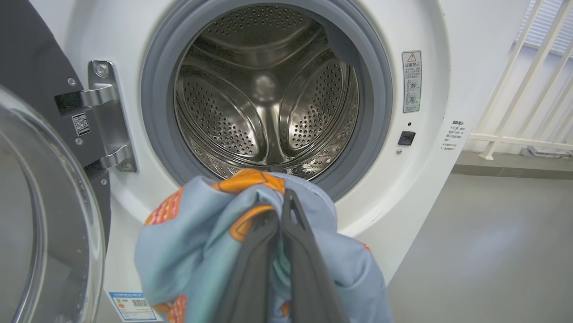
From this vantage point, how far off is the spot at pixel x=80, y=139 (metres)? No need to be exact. 0.21 meters.
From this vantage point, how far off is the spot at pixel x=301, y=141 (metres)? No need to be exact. 0.66 meters.
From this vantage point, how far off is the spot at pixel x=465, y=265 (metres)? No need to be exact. 0.67 meters.
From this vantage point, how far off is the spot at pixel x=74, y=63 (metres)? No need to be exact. 0.22 meters.
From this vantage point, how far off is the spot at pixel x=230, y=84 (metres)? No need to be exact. 0.54 meters.
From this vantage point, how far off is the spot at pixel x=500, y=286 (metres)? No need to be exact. 0.61 meters.
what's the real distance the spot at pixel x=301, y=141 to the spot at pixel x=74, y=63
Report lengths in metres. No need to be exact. 0.52 meters.
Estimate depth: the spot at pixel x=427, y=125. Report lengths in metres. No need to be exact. 0.32 meters.
